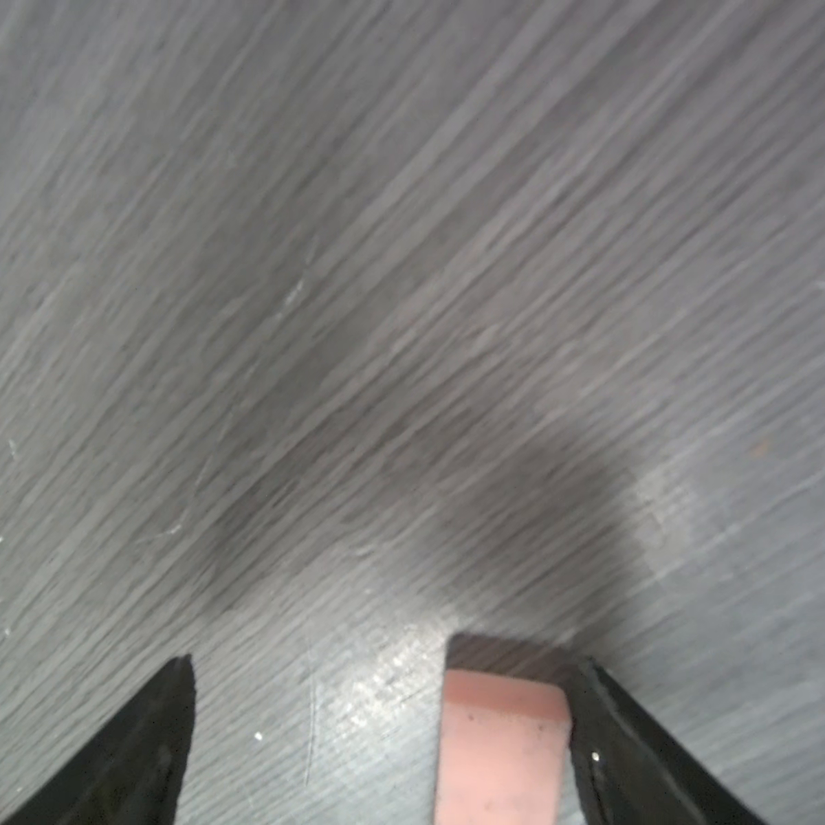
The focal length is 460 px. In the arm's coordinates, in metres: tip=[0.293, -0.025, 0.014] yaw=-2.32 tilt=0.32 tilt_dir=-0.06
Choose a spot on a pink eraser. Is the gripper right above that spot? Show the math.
Pink eraser: pixel (500, 749)
Spot straight below the gripper: (400, 661)
Offset right in the picture ≈ 0.021 m
Offset up in the picture ≈ -0.008 m
Picture right, in the arm's axes = (cos(yaw), sin(yaw)) = (cos(-2.32), sin(-2.32)) = (-0.681, -0.732)
Picture up, in the arm's axes = (-sin(yaw), cos(yaw)) = (0.732, -0.681)
Move = offset right · picture right + offset up · picture up = 0.021 · (-0.681, -0.732) + (-0.008) · (0.732, -0.681) = (-0.020, -0.010) m
Target = tip + move = (0.293, -0.025) + (-0.020, -0.010) = (0.273, -0.035) m
Distance to move = √((-0.020)² + (-0.010)²) = 0.022 m
Lined up (within 0.02 m)? 0.022 ≥ 0.02, so no
